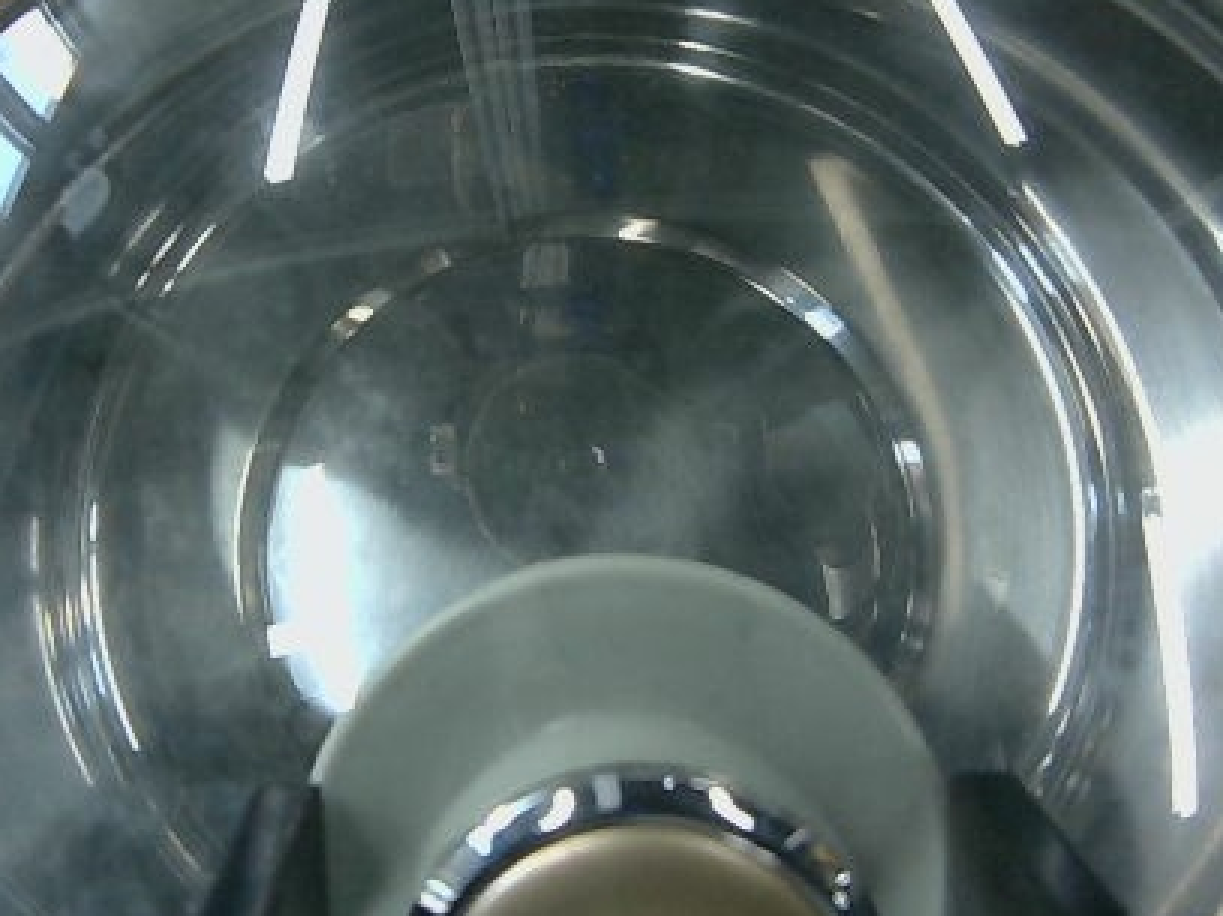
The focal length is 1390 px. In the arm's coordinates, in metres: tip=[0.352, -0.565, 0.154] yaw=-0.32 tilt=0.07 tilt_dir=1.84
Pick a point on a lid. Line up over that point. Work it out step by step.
Lid: at (347, 367)
Spot straight below the gripper: (629, 836)
Offset right in the picture ≈ -0.051 m
Offset up in the picture ≈ 0.048 m
Picture right, in the arm's axes = (cos(yaw), sin(yaw)) = (cos(-0.32), sin(-0.32)) = (0.949, -0.315)
Picture up, in the arm's axes = (-sin(yaw), cos(yaw)) = (0.315, 0.949)
Move = offset right × picture right + offset up × picture up = -0.051 × (0.949, -0.315) + 0.048 × (0.315, 0.949) = (-0.033, 0.062) m
New position = tip + move = (0.352, -0.565) + (-0.033, 0.062) = (0.319, -0.503) m
Length of the move = √((-0.033)² + 0.062²) = 0.070 m
Lined up before moving (within 0.02 m)? 0.070 ≥ 0.02, so no
